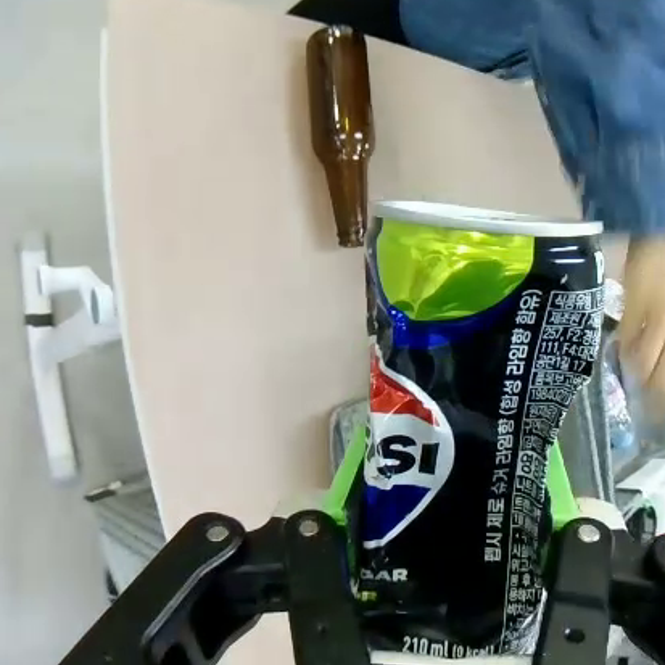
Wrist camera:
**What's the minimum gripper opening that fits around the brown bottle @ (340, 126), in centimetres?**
about 5.5cm

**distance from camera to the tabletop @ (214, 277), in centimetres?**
about 42.5cm

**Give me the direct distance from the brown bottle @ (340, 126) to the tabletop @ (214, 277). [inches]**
about 6.8in

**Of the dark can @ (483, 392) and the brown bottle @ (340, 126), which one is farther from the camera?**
the brown bottle

